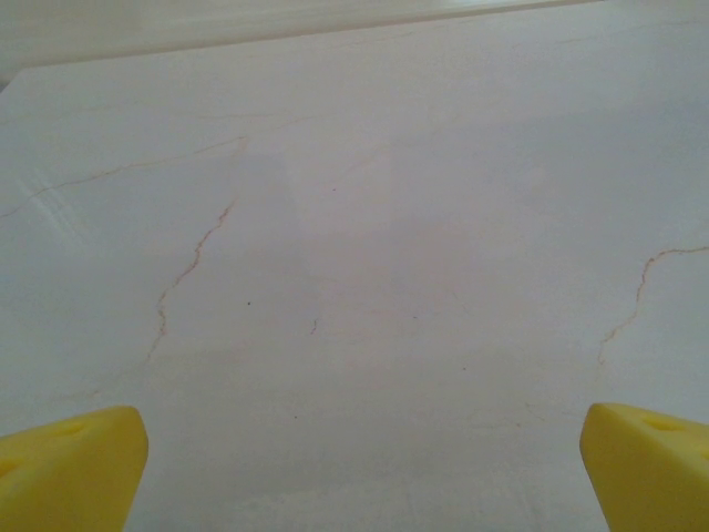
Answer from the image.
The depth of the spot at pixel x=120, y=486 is 8.6 cm.
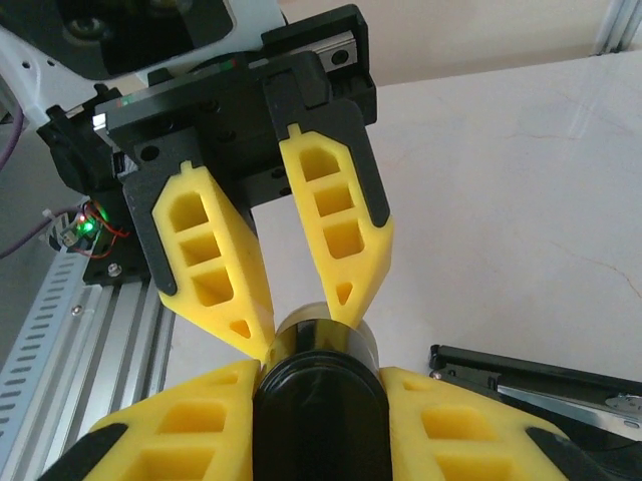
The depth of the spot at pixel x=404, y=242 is 40.4 cm.
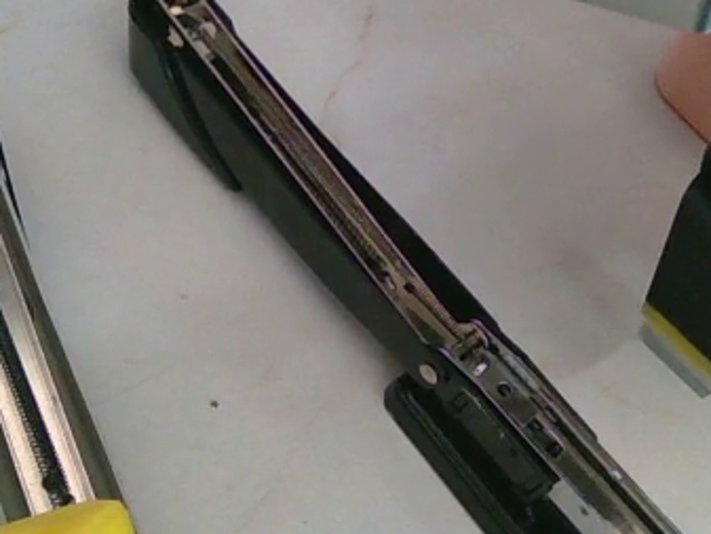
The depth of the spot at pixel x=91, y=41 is 26.6 cm.
